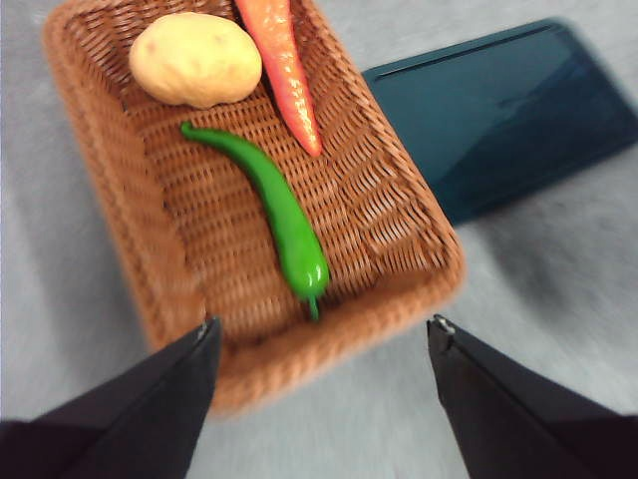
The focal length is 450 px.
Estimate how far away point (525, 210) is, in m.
0.392
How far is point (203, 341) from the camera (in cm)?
11.3
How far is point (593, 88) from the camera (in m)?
0.455
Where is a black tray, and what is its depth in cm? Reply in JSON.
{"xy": [497, 115], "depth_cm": 42.1}
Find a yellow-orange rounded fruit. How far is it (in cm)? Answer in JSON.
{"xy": [193, 59], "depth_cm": 31.3}
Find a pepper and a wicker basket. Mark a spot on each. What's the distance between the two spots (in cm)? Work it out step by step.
Pepper: at (284, 214), depth ≈ 30.7 cm
Wicker basket: at (99, 190), depth ≈ 27.0 cm
Offset across the image ≈ 10.7 cm
Depth offset = 30.7 - 27.0 = 3.7 cm
Straight-line distance = √(offset across the image² + depth offset²) = √(10.7² + 3.7²) = 11.3 cm
